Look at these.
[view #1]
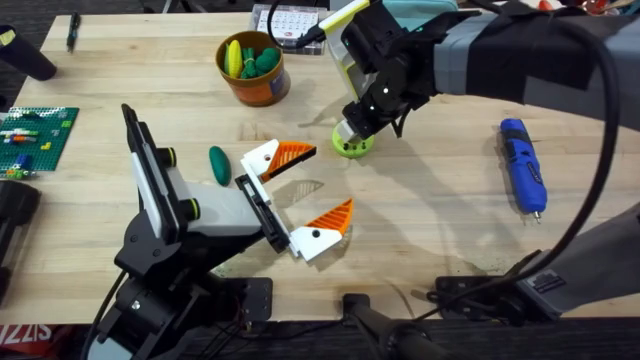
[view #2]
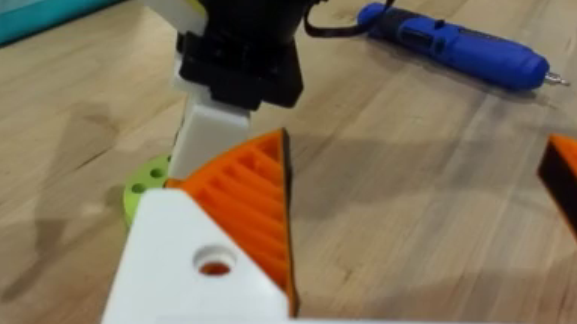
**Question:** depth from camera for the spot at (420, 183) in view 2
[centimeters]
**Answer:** Around 44.0 cm.

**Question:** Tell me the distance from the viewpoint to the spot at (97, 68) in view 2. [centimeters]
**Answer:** About 52.5 cm.

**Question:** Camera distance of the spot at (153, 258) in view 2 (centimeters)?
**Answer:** The spot at (153, 258) in view 2 sits about 11.0 cm away.

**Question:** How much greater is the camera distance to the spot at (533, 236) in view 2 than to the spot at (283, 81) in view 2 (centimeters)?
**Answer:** The spot at (533, 236) in view 2 is farther by 11.9 cm.

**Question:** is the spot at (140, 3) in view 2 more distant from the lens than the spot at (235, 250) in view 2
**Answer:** Yes.

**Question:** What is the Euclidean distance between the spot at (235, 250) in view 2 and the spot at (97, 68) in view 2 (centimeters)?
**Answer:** roughly 46.0 cm

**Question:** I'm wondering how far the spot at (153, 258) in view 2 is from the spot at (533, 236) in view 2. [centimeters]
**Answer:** roughly 36.3 cm

